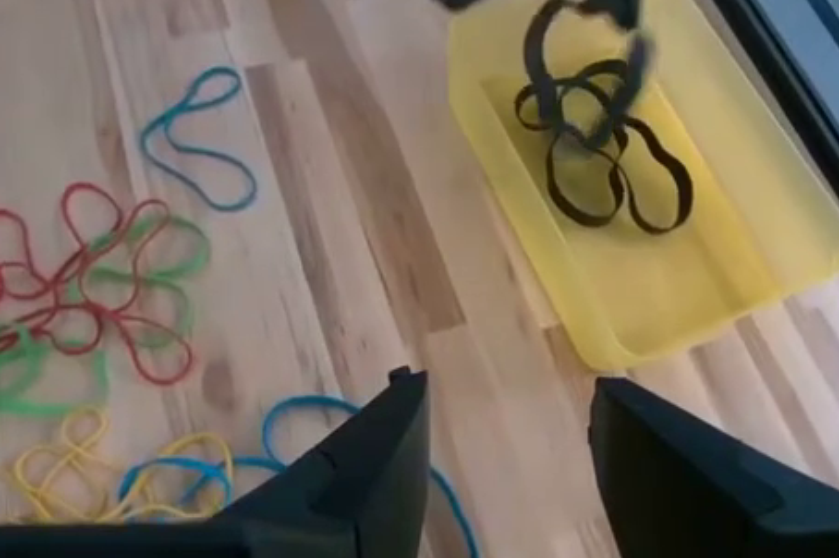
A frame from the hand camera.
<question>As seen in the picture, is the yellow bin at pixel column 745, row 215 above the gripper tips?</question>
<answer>yes</answer>
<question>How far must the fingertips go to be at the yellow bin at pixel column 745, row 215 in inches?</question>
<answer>15.5</answer>
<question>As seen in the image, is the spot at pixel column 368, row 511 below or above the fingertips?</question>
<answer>below</answer>
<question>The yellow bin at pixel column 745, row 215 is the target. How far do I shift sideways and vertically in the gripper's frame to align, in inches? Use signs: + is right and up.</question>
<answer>[7.8, -1.8]</answer>
